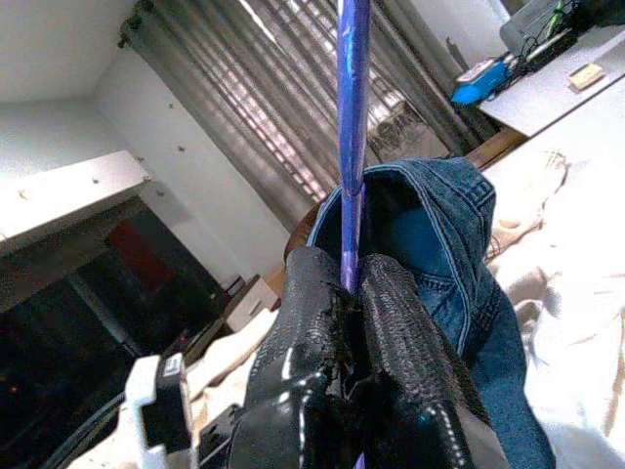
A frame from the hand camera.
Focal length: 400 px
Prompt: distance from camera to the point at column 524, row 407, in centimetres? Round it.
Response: 24 cm.

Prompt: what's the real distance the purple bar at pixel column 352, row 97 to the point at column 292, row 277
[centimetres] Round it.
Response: 4 cm.

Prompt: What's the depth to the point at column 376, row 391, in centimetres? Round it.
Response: 6 cm.

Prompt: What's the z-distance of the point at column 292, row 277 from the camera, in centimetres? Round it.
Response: 8 cm.

